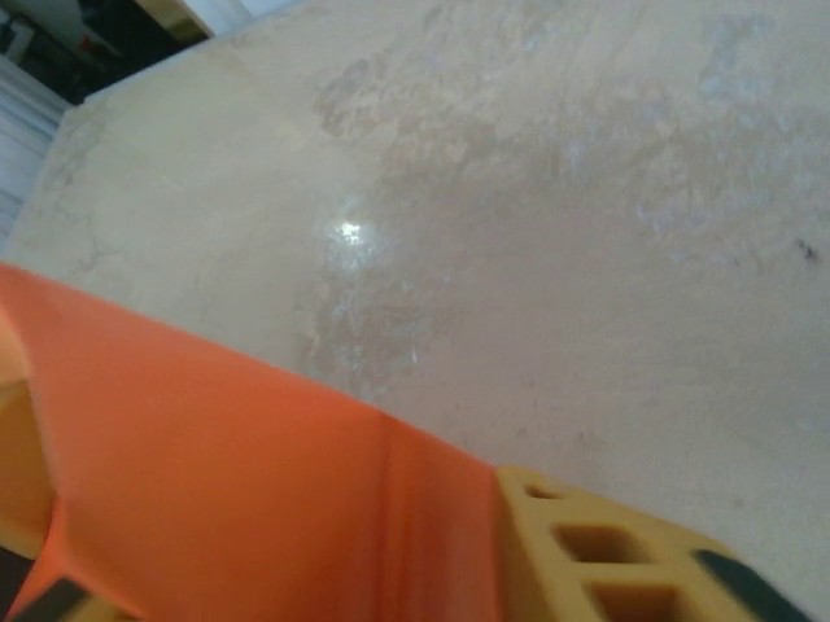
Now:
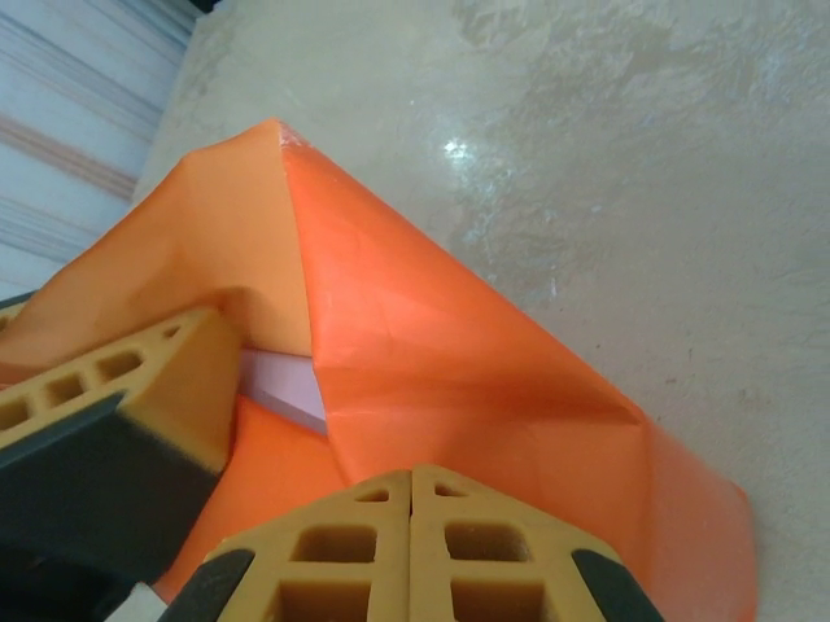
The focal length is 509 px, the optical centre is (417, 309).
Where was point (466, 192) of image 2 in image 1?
[331, 270]
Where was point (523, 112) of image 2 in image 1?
[379, 195]
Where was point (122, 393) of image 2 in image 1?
out of view
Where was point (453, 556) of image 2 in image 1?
on the gripper
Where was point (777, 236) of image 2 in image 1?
[593, 294]
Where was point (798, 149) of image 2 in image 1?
[600, 220]
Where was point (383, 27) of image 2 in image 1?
[251, 121]
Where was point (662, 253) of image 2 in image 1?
[504, 315]
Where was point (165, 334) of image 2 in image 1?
out of view
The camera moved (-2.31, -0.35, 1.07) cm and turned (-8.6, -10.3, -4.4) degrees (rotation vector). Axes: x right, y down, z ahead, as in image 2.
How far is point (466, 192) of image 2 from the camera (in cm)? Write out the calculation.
Same point in image 1: (331, 270)
Lens distortion: small
With the camera's turn undone = (331, 270) rotated by (8.6, 10.3, 4.4) degrees = (429, 190)
Shift in x = 429 - 466 = -37 px
Pixels from centre = 429 - 417 = 12 px
Depth = (focal length * move right - pixels from centre * move ahead) / shift = (509 * (-2.31) - 12 * 1.07) / (-37) = (-1175.79 - 12.84) / (-37) = -1188.63 / (-37) = 32.1 cm
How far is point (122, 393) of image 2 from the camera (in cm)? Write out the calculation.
Same point in image 1: out of view, so can't triangulate
Depth by eye ≈ 10.8 cm
